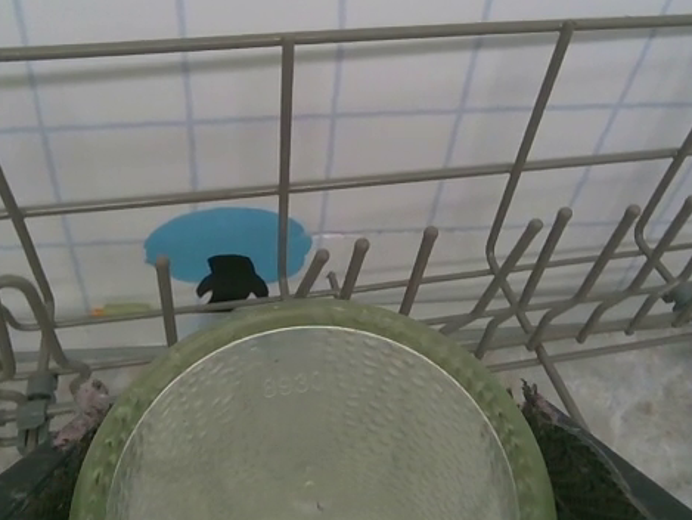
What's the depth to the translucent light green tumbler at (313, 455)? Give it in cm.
9.7
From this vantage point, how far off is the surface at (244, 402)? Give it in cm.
9.2
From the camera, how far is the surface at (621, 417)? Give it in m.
0.294
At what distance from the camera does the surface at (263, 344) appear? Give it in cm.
9.1
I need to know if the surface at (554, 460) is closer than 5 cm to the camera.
No.
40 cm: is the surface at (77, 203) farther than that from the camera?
No.
